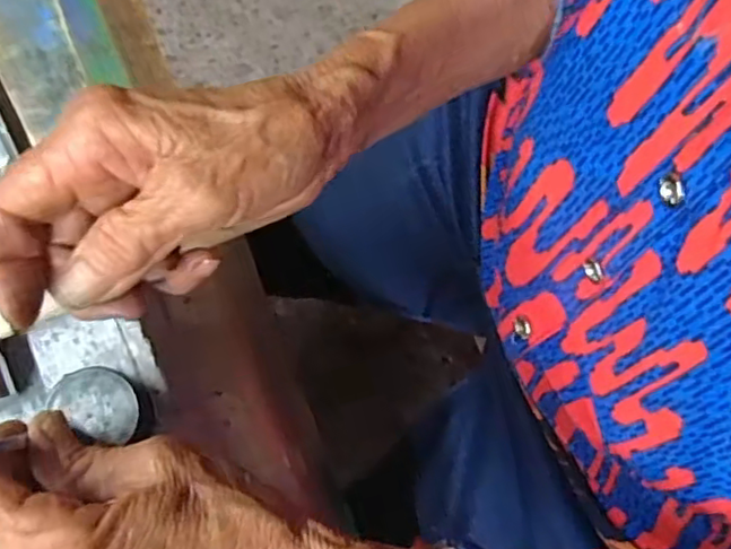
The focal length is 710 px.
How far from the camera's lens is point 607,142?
0.27 m

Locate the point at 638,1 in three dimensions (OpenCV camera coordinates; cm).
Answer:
(9.3, -9.3, 24.0)

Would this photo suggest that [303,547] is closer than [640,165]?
Yes

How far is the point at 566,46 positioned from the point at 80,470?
0.774 ft

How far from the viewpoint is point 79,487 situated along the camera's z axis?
22.8cm

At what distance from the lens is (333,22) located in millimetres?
1087

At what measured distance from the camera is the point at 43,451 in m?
0.23

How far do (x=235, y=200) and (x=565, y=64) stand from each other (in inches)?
5.88

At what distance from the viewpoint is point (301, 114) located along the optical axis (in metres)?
0.23

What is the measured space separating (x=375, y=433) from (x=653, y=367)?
69.8cm

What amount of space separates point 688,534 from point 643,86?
234 millimetres

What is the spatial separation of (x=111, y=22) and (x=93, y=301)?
0.933 ft

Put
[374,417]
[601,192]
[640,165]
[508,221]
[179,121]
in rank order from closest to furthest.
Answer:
[179,121] → [640,165] → [601,192] → [508,221] → [374,417]

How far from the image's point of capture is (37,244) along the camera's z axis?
9.16 inches

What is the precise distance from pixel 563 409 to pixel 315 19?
884 mm

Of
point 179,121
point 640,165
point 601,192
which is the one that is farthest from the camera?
point 601,192

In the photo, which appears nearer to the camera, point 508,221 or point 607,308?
point 607,308

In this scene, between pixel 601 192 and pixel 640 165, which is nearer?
pixel 640 165

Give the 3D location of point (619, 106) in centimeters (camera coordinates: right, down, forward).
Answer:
(9.3, -6.1, 25.9)

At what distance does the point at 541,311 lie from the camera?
13.44 inches

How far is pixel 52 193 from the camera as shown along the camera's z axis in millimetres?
223

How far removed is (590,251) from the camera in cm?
29.5

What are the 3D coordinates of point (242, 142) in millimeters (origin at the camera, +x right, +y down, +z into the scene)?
(-38, -40, 218)
